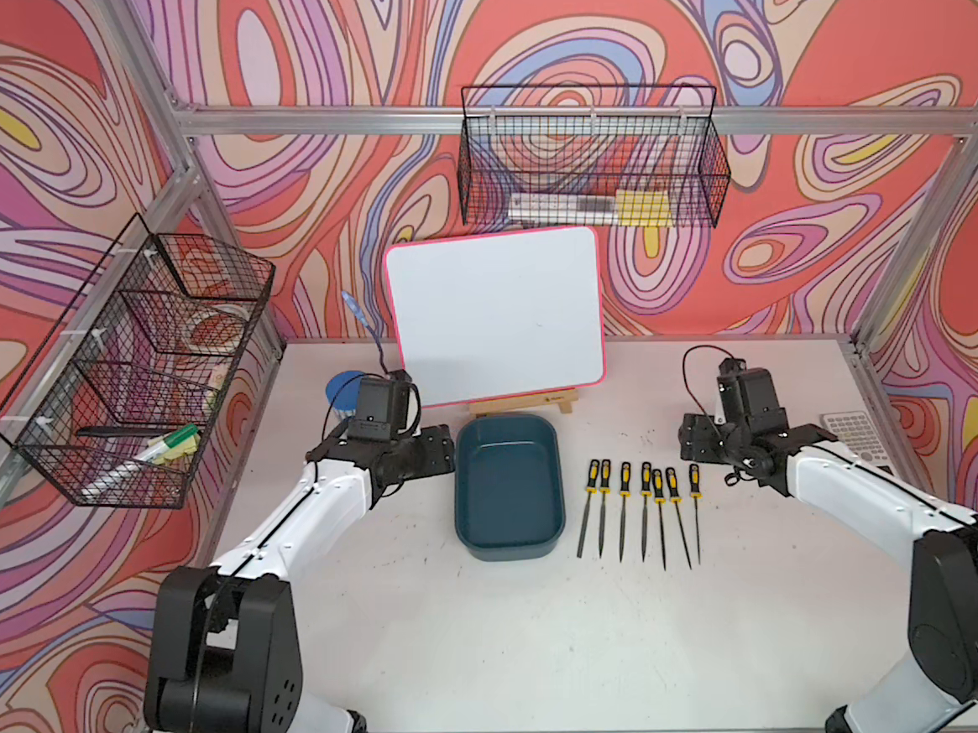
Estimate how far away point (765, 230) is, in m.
1.085
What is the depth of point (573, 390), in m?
1.090
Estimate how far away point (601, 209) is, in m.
0.835
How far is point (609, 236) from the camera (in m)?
1.090
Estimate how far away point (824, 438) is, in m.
0.661
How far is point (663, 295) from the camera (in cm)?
119.4
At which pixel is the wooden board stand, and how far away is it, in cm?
(565, 400), 108.5 cm
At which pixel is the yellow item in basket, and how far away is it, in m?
(629, 203), 0.923 m
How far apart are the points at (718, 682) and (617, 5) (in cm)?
92.1
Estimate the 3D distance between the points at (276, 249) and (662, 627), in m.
0.904
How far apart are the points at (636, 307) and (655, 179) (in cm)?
26.7
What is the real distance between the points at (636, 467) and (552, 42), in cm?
65.3
